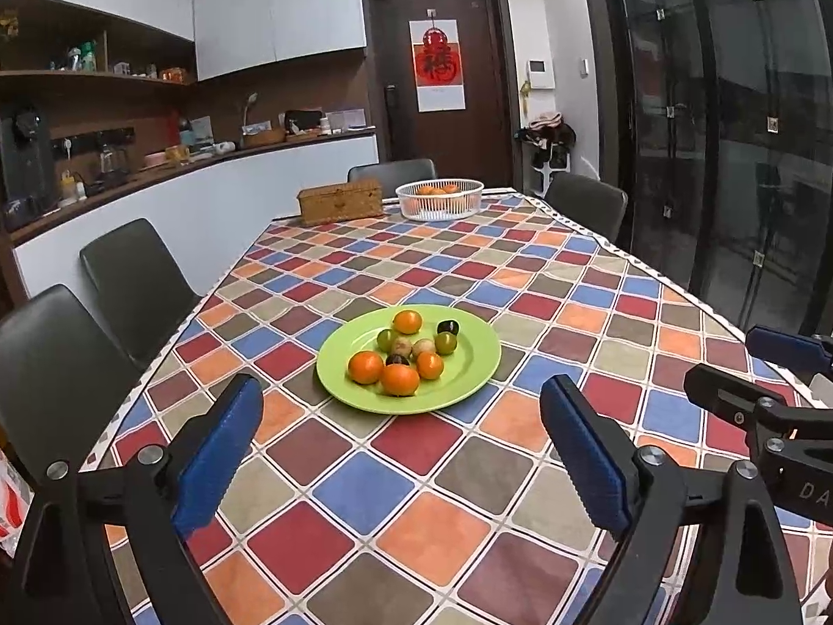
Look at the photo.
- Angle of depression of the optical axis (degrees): 29
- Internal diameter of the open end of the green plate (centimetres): 19.5
